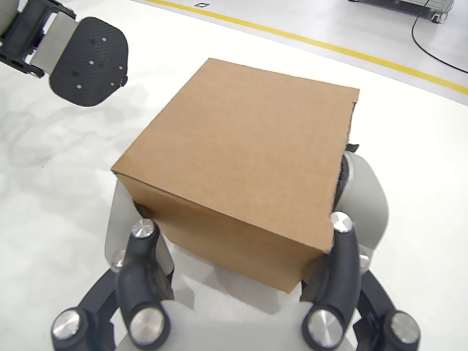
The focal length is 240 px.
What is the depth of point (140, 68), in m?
0.30
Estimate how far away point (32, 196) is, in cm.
18.7
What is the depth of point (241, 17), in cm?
215.4
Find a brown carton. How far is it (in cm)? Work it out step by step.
Pixel: (235, 171)
Edges: (127, 149), (334, 193)
Apparent size = sqrt((334 - 127)^2 + (193 - 149)^2) = 212 px
Actual size: about 7.8 cm
Distance from the camera = focal length * actual size / apparent size = 240 * 7.8 / 212 = 8.8 cm
